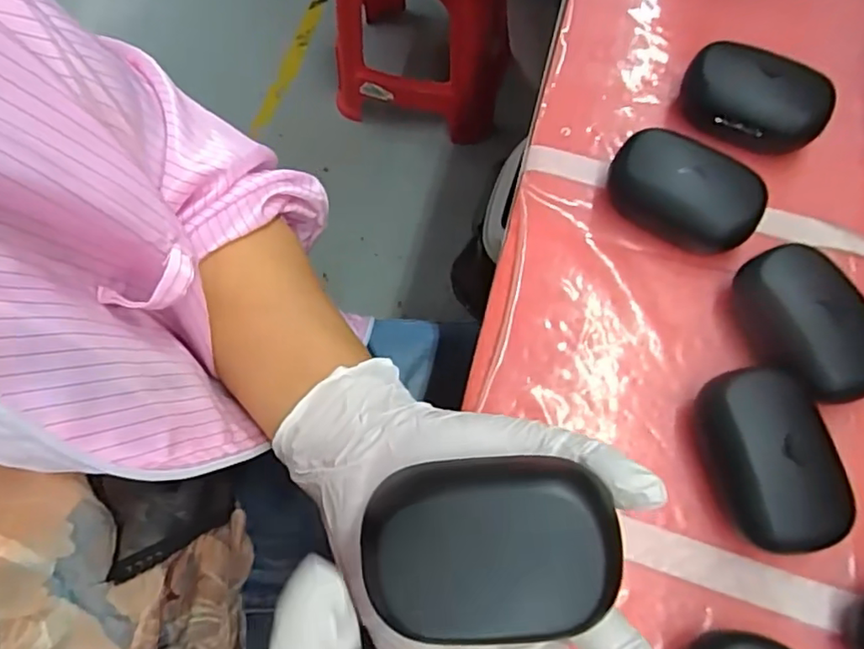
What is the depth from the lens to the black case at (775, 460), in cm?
28.6
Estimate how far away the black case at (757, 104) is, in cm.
36.9
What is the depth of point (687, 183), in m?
0.323
